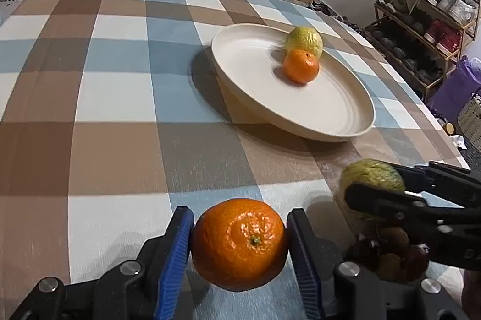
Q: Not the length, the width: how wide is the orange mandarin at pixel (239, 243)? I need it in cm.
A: It measures about 4.0cm.
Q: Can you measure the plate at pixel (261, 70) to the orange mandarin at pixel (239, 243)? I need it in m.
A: approx 0.241m
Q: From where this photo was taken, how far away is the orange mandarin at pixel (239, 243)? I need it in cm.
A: I'd estimate 10.3cm.
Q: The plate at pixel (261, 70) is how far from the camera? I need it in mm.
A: That's 311mm.
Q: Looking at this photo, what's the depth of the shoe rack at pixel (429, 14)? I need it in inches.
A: The camera is 51.6in from the shoe rack at pixel (429, 14).
